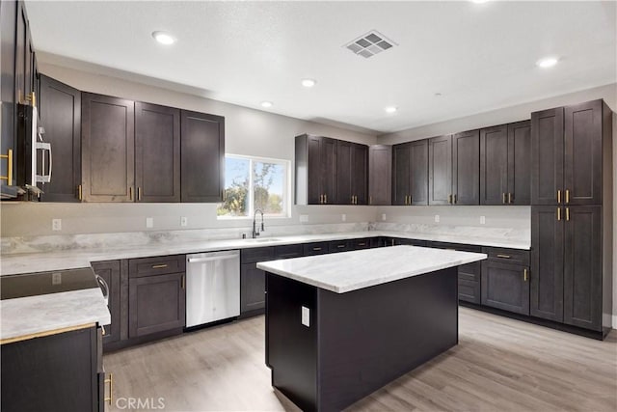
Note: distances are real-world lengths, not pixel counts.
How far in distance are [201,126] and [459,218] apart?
4022 millimetres

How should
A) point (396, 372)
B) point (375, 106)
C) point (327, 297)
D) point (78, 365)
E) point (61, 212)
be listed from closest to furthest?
point (78, 365), point (327, 297), point (396, 372), point (61, 212), point (375, 106)

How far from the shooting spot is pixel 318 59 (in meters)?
3.04

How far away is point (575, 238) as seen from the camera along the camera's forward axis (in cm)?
344

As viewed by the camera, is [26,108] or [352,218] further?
[352,218]

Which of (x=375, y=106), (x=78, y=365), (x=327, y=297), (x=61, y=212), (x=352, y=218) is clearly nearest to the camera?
(x=78, y=365)

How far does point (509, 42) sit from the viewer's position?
272cm

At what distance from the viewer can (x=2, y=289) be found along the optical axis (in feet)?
5.58

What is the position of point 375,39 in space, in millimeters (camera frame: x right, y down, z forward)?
(556, -1385, 2660)

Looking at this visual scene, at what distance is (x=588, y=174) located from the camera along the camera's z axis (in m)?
3.35

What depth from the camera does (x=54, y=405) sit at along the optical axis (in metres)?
1.24

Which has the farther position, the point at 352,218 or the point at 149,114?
the point at 352,218

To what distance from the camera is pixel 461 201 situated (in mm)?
4691

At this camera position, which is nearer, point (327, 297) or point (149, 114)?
point (327, 297)

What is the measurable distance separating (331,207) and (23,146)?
15.0ft

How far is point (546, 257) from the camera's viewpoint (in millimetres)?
3645

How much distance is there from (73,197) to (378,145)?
4.65m

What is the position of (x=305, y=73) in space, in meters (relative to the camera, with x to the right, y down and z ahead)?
(-0.04, -1.40, 3.40)

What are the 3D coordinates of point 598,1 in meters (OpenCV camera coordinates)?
(1.97, -1.39, 2.18)

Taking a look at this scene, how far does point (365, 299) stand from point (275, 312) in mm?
675

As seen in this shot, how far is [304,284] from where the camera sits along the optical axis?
2.12 metres

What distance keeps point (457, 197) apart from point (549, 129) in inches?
56.5

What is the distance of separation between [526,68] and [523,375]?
288cm
